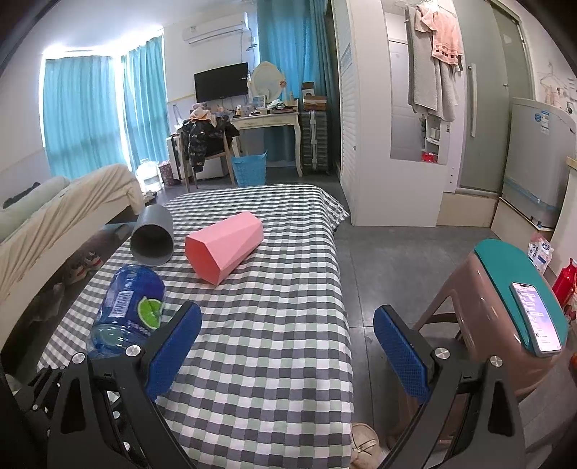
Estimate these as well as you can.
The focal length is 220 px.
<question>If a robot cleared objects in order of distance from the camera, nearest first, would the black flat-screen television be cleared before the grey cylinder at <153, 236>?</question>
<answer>no</answer>
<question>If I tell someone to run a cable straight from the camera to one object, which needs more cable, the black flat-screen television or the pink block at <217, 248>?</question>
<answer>the black flat-screen television</answer>
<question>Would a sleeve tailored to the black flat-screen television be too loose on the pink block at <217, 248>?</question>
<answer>yes</answer>
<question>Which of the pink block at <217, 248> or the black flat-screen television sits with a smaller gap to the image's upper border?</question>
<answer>the black flat-screen television</answer>
